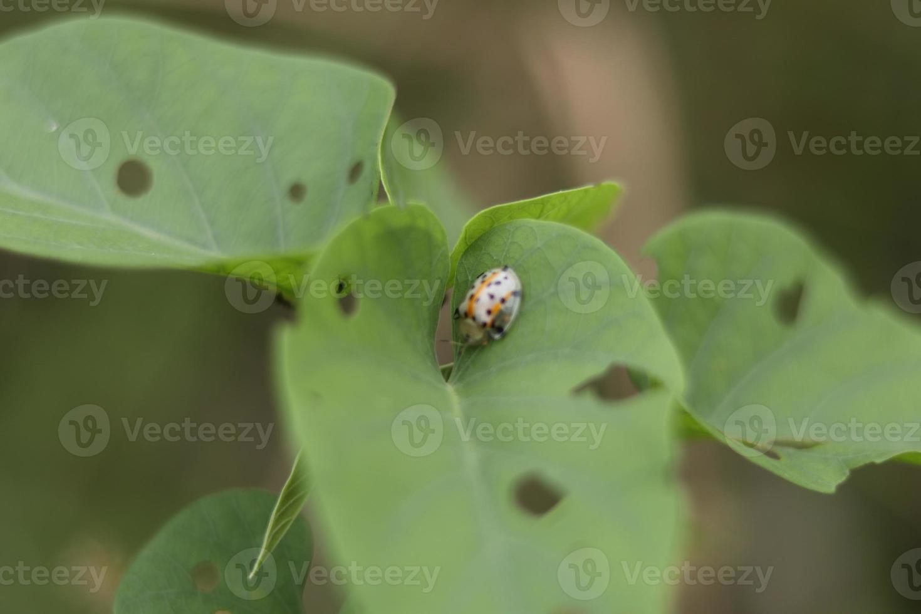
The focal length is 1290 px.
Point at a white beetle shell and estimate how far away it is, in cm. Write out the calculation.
Position in the image: (489, 306)
Edge pixels: (465, 343), (512, 270)
Size in pixels = sqrt((512 - 465)**2 + (343 - 270)**2) = 87 px
Real size ~ 1.0 cm
Depth = focal length * real size / size in pixels = 1290 * 1.0 / 87 = 14.8 cm
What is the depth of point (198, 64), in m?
0.180
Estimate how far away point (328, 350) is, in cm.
13.1
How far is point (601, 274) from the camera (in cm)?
14.4
